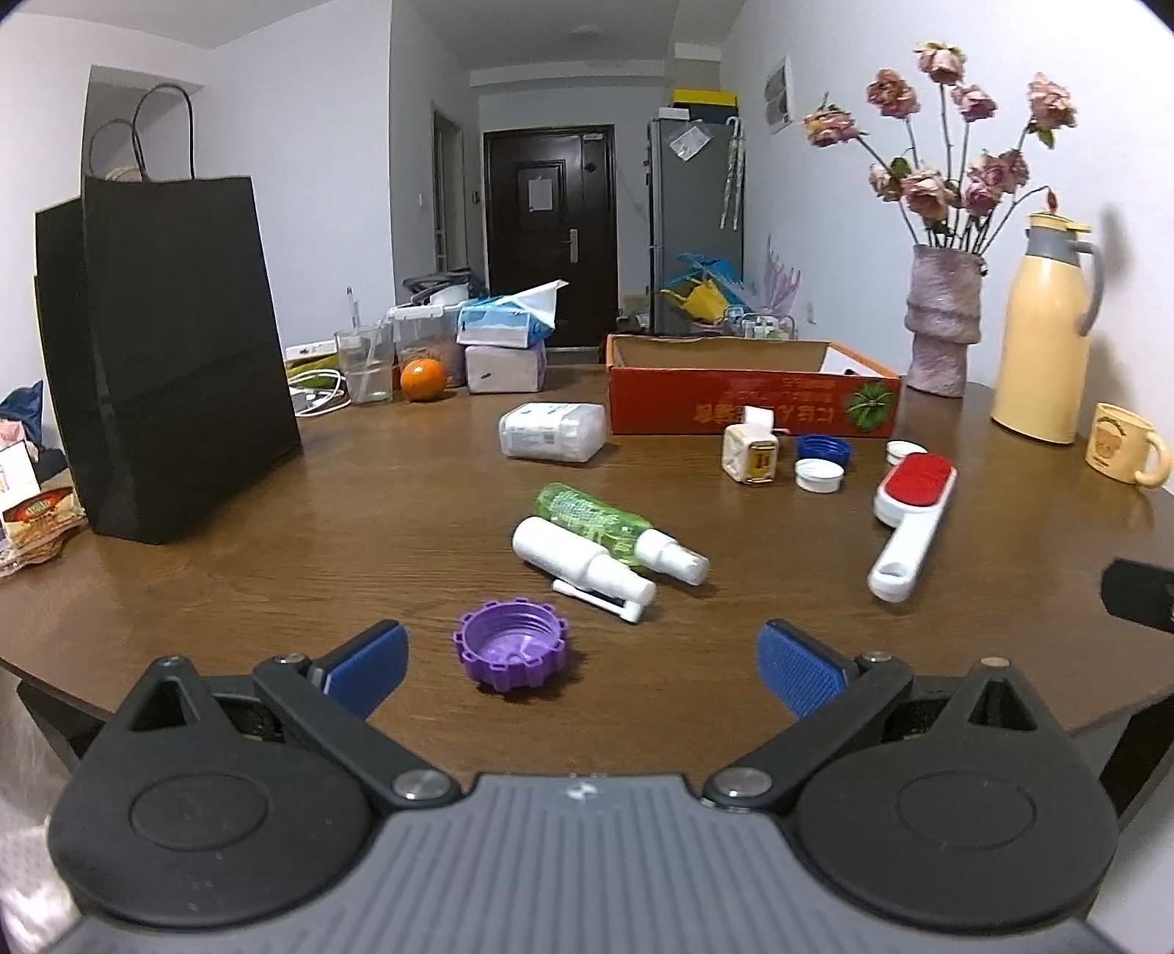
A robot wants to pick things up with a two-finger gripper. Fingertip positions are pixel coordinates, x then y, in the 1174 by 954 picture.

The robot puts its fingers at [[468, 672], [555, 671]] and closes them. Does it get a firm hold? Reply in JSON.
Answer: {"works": false, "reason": "too_narrow"}

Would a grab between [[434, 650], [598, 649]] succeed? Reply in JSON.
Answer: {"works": true}

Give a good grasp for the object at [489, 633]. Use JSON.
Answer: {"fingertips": [[438, 664], [589, 646]]}

